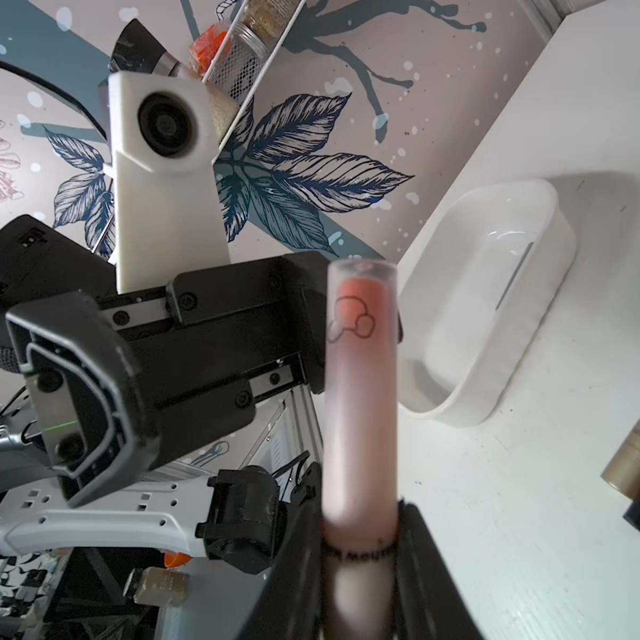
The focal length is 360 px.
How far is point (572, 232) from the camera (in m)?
0.33
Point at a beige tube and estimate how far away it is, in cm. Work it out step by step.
Position in the image: (359, 468)
Opposite edges: (324, 449), (396, 449)
Apparent size = 396 - 324 = 72 px
Real size ≈ 1.8 cm
Distance from the camera = focal length × real size / apparent size = 360 × 1.8 / 72 = 9.0 cm
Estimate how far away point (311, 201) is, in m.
0.62
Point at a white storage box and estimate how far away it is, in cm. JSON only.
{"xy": [483, 281], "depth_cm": 43.0}
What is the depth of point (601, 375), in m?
0.28
